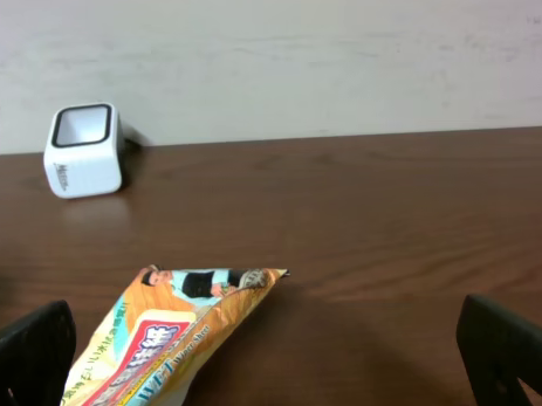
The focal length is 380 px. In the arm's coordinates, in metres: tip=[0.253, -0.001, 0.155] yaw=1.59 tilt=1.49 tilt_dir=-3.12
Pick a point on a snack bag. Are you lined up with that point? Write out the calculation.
Snack bag: pixel (178, 310)
Where the gripper would land, going straight down: below the picture
Offset right in the picture ~ -0.063 m
Offset up in the picture ~ 0.116 m
Picture right, in the arm's axes = (cos(yaw), sin(yaw)) = (cos(1.59), sin(1.59)) = (-0.019, 1.000)
Picture up, in the arm's axes = (-sin(yaw), cos(yaw)) = (-1.000, -0.019)
Move = offset right * picture right + offset up * picture up = -0.063 * (-0.019, 1.000) + 0.116 * (-1.000, -0.019) = (-0.115, -0.065) m
Target = tip + move = (0.253, -0.001) + (-0.115, -0.065) = (0.138, -0.066) m
Length of the move = sqrt((-0.115)**2 + (-0.065)**2) = 0.132 m
Lined up (within 0.02 m)? 0.132 >= 0.02, so no
